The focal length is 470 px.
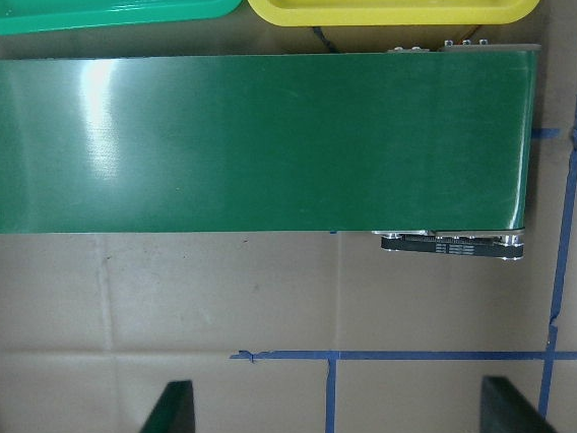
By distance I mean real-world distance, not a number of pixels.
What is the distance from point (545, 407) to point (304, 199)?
375 mm

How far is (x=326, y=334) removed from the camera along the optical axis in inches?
20.08

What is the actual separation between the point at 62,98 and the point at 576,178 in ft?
1.59

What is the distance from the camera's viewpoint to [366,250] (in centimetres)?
48.8

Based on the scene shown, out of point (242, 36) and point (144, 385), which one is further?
point (144, 385)

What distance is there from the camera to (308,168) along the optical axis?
402mm

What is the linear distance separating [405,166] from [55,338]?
0.42 m

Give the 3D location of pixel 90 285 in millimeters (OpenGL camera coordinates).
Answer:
(-211, -73, -509)

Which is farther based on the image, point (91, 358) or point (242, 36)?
point (91, 358)

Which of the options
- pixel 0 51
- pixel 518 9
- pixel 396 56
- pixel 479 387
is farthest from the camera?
pixel 479 387

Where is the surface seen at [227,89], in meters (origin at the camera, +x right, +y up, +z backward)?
(-0.051, 0.105, -0.390)

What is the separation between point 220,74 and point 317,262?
8.42 inches

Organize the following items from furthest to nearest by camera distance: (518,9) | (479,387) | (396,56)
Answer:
(479,387), (518,9), (396,56)

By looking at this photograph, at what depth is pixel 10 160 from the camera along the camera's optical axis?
1.347 feet

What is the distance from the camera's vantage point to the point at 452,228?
40.7 centimetres

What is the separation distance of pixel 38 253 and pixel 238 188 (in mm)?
249

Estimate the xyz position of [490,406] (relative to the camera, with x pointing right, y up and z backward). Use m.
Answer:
(0.059, -0.056, -0.137)

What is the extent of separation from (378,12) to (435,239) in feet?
0.69

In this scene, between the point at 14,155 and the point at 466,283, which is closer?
the point at 14,155

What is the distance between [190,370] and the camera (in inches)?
20.75

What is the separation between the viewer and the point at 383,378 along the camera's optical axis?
20.41 inches

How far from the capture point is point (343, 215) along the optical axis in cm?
40.9

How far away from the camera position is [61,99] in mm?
398
